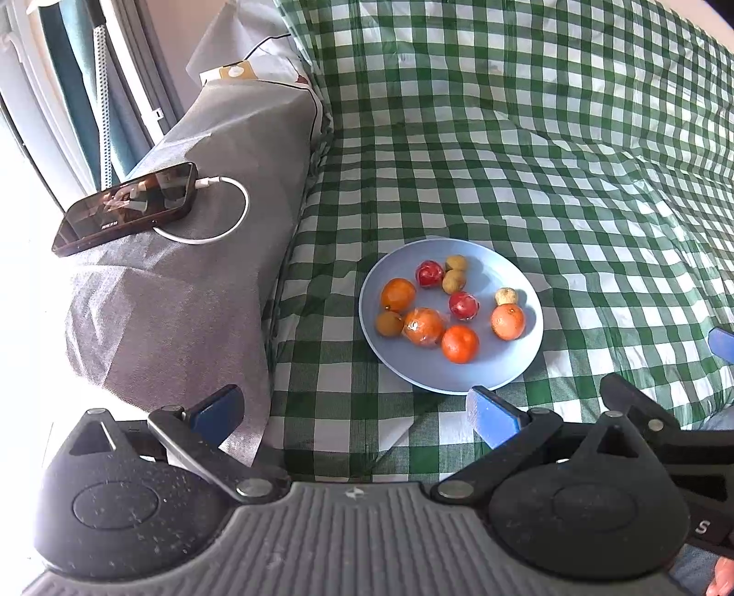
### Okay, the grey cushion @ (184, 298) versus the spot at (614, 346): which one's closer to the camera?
grey cushion @ (184, 298)

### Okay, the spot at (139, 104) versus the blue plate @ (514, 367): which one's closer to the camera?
blue plate @ (514, 367)

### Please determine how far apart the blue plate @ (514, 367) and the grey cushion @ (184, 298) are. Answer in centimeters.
30.3

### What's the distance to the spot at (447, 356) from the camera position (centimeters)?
32.0

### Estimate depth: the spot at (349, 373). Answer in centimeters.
33.2

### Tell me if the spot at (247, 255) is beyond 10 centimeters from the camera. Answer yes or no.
yes

